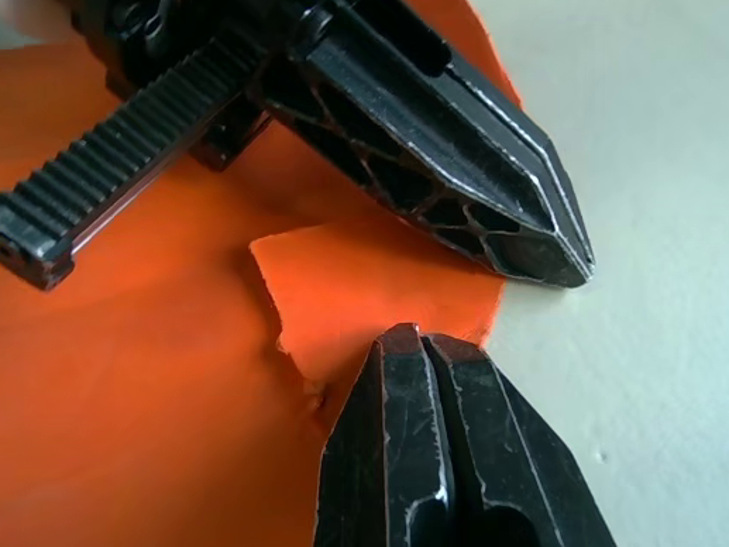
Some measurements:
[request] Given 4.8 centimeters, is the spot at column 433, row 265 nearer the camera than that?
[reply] No.
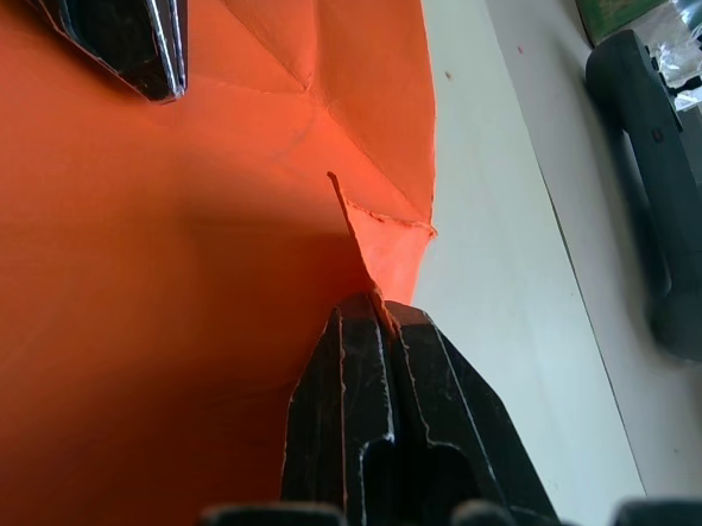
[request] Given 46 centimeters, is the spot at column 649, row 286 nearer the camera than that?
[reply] Yes.
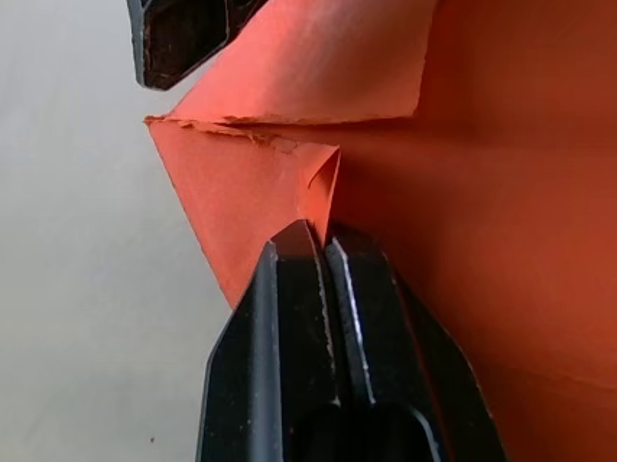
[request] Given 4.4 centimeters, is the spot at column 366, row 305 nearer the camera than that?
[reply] No.
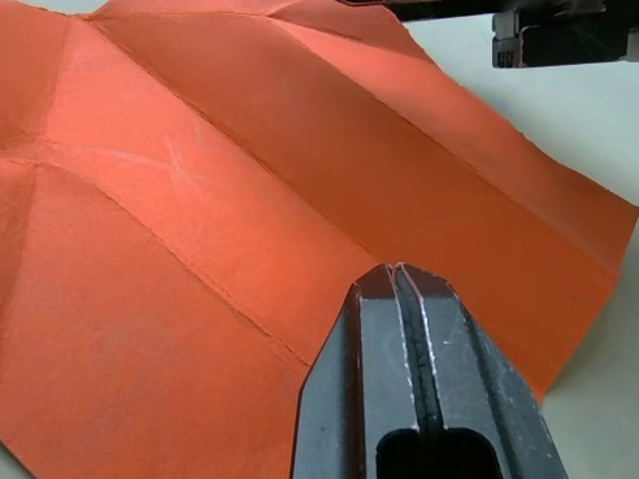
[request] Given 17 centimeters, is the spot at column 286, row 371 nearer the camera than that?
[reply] Yes.
